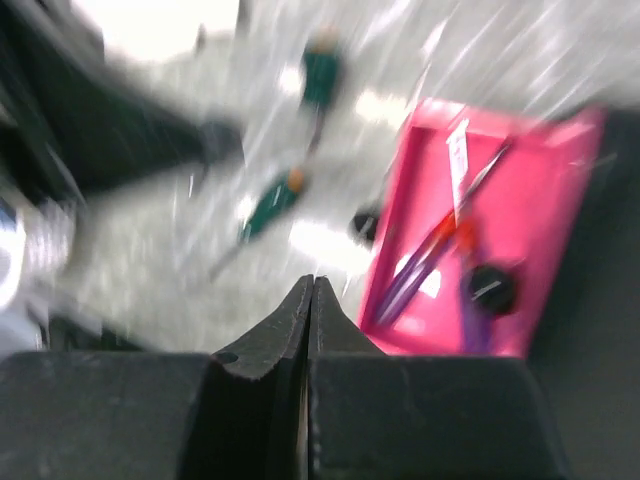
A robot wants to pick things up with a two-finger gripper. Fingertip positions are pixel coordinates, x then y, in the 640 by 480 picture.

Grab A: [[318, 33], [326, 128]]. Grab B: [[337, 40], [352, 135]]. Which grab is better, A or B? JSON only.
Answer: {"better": "A", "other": "slips"}

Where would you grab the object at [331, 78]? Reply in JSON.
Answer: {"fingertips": [[298, 80], [349, 82]]}

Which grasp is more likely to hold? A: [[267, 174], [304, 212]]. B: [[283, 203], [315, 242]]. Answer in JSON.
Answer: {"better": "A", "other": "finger_hits_object"}

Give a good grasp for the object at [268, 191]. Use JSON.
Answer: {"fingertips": [[256, 193], [289, 224]]}

